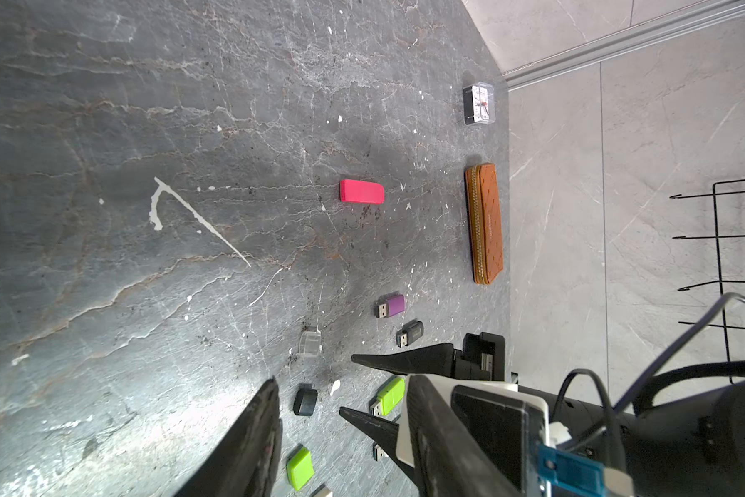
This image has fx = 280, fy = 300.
**A guess about which side of the pink usb drive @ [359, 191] the brown wallet is on turned out incorrect. Which side was guessed, left or right?**
left

**Which direction, left or right, in the camera's frame, would you tell someone to slide the brown wallet so it sits level with the gripper side to side?**
left

**If a torch held at the camera lights two identical objects, which ends up lit more strongly, the brown wallet or the pink usb drive?**
the pink usb drive

